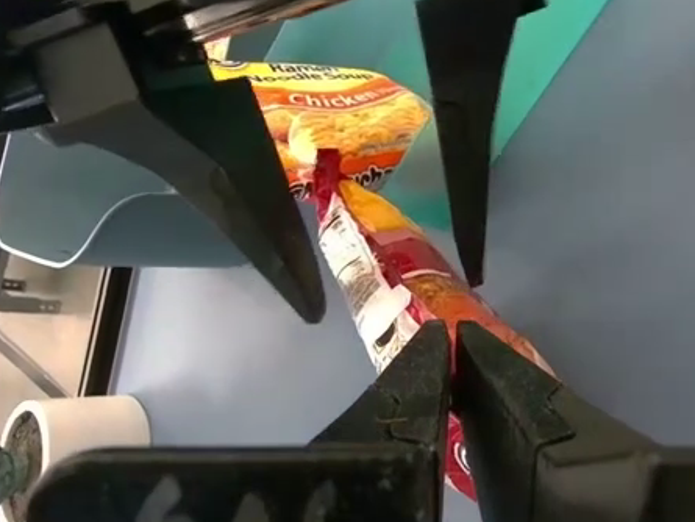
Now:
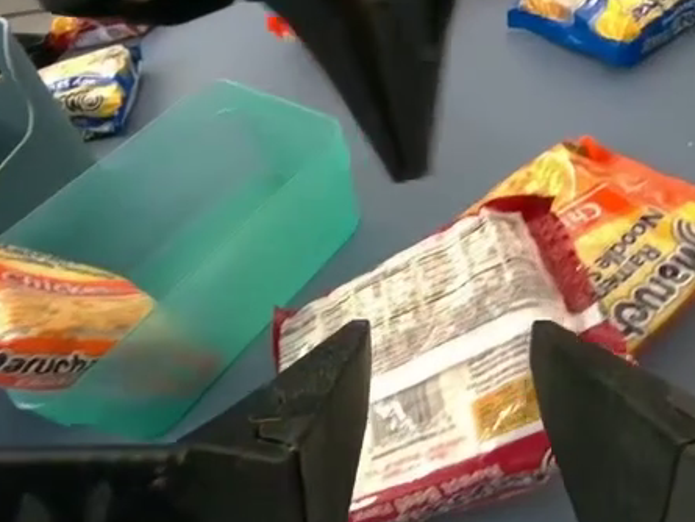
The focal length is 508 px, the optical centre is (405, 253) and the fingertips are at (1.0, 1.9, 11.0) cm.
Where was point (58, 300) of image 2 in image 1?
[340, 116]
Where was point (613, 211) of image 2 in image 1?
out of view
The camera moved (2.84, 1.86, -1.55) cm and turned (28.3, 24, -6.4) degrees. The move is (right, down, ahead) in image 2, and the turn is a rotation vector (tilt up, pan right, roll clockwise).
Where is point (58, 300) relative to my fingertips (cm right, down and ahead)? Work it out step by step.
Match in image 1: (340, 116)
Lens distortion: small
Without the rotation = (340, 116) rotated by (-28.3, -24, 6.4) degrees = (99, 353)
Shift in y = 353 - 300 = 53 px
Pixels from centre = 353 - 253 = 100 px
Depth = (focal length * move down - pixels from centre * move ahead) / shift = (508 * 1.86 - 100 * (-1.55)) / 53 = (944.88 - (-155)) / 53 = 1099.88 / 53 = 20.8 cm
Right of the camera ~ -14.4 cm
Down from the camera ~ 2.0 cm
Offset = (right, down, depth) - fingertips = (-14.4, 2.0, 20.8) - (1.0, 1.9, 11.0) = (-15.4, 0.1, 9.8) cm
Would closing now pinch that exact spot? no
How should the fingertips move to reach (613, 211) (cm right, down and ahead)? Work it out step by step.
Match in image 1: out of view, so can't triangulate
Depth by eye ~ 23.3 cm
Right of the camera = (x - centre x) * depth / focal length = (613 - 405) * 23.3 / 508 = 9.5 cm
Down from the camera = (y - centre y) * depth / focal length = (211 - 253) * 23.3 / 508 = -1.9 cm
Offset = (right, down, depth) - fingertips = (9.5, -1.9, 23.3) - (1.0, 1.9, 11.0) = (8.5, -3.8, 12.3) cm
Would closing now pinch that exact spot? no
